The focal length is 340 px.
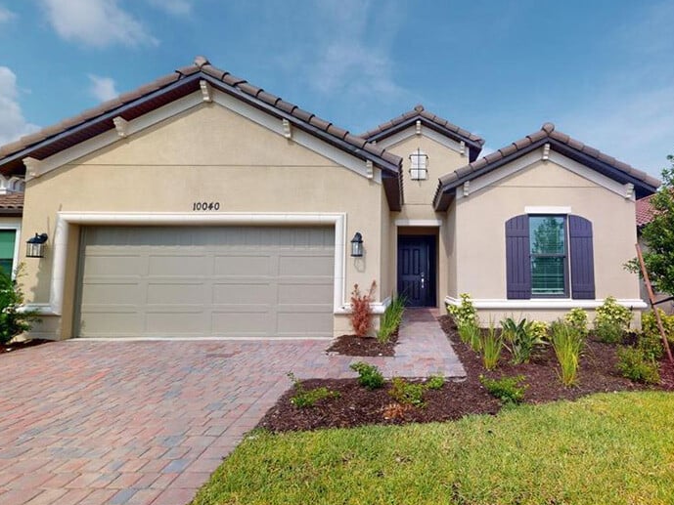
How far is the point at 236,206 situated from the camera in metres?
7.58

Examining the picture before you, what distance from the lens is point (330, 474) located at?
2562 mm

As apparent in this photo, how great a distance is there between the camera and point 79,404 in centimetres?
410

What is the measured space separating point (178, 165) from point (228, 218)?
5.49 feet

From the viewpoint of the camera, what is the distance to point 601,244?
26.4 feet

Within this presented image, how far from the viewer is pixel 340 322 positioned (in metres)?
7.30

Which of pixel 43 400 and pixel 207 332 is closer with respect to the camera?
pixel 43 400

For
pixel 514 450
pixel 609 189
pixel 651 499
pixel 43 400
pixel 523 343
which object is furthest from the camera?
pixel 609 189

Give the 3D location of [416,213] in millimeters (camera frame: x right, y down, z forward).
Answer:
(2688, -1325, 11357)

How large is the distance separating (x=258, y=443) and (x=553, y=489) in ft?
7.65

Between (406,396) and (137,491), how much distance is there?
2676 mm

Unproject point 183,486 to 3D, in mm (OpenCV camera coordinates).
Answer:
(-1120, 1715, 2489)

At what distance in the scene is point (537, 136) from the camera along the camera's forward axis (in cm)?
800

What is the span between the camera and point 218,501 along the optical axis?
229 cm

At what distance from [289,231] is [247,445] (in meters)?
5.19

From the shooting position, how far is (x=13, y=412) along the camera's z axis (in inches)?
154

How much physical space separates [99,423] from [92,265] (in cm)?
533

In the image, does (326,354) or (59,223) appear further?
(59,223)

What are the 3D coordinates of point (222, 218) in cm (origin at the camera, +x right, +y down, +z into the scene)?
(-253, -76, 753)

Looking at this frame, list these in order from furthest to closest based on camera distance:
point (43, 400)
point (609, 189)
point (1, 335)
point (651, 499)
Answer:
point (609, 189), point (1, 335), point (43, 400), point (651, 499)

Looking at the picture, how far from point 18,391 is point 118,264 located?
3.60 m

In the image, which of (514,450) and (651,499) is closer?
(651,499)

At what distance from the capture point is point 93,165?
302 inches
